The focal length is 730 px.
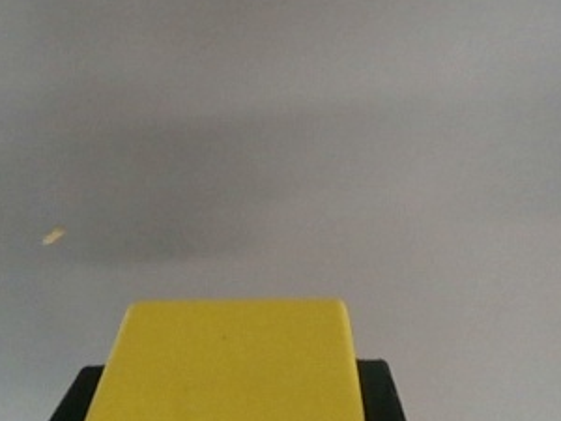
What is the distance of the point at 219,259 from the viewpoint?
0.313m

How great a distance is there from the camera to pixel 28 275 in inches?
12.84

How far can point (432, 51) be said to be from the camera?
0.839 feet

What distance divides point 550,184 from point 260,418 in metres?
0.196

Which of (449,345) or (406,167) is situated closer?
(406,167)

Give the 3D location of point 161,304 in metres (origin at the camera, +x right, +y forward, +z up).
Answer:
(-0.025, 0.157, -0.020)

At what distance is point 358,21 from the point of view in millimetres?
252

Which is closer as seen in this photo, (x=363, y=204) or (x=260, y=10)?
(x=260, y=10)

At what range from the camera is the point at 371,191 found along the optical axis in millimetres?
289

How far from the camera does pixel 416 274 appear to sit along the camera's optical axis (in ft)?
1.018

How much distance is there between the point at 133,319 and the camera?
15.3 centimetres

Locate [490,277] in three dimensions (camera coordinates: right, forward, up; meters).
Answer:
(0.089, 0.309, -0.028)

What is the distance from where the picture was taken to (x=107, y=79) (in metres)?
0.271

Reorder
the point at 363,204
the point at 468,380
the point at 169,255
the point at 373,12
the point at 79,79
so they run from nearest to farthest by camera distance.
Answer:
the point at 373,12 → the point at 79,79 → the point at 363,204 → the point at 169,255 → the point at 468,380

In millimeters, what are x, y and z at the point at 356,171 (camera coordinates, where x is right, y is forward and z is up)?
(30, 285, 16)

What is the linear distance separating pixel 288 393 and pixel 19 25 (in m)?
0.191

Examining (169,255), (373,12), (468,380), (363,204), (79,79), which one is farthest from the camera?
(468,380)

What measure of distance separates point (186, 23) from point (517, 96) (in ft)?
0.407

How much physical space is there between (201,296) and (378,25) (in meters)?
0.144

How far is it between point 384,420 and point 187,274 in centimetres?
19.3

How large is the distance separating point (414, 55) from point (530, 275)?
0.112m

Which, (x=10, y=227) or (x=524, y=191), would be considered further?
(x=10, y=227)

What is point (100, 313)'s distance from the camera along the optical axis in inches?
13.18
